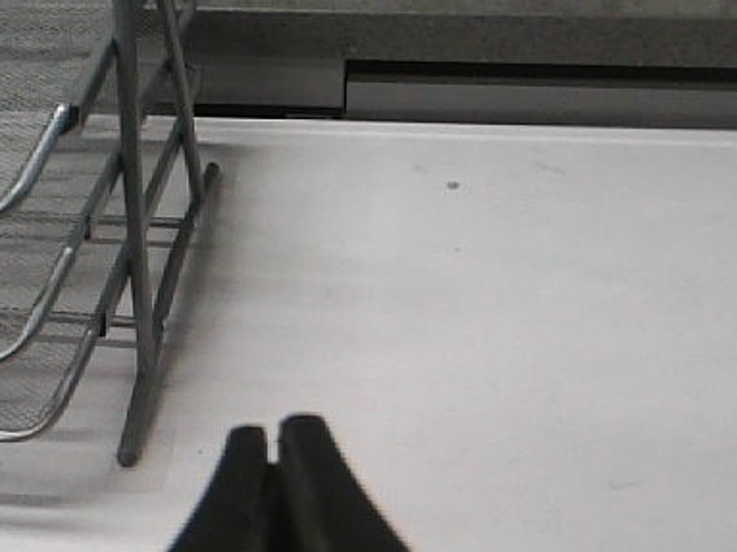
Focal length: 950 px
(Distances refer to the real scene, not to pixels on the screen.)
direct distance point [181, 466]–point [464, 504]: 6 inches
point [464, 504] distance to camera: 18 inches
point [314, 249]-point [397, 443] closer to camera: Point [397, 443]
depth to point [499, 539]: 18 inches
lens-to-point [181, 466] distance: 19 inches
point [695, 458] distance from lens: 20 inches
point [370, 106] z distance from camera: 30 inches
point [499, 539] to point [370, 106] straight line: 16 inches
